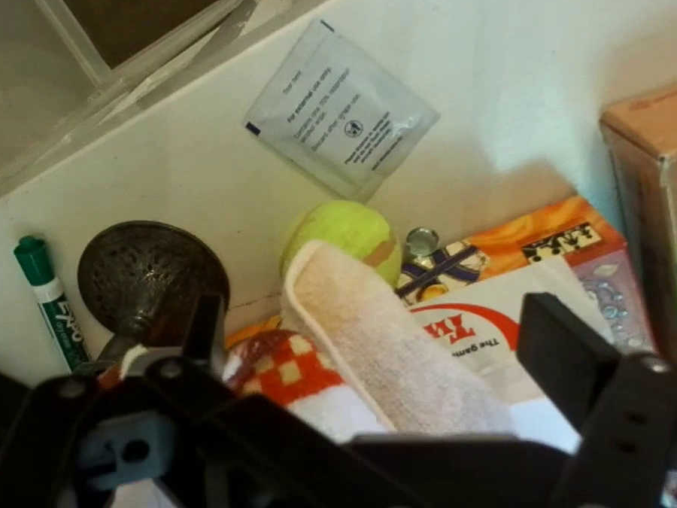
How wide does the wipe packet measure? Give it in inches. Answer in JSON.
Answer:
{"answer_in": 3.1}
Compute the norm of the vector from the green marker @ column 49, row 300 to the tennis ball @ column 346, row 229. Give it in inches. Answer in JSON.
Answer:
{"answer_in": 7.4}
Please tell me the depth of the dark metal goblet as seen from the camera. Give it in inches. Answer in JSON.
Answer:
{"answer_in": 12.5}
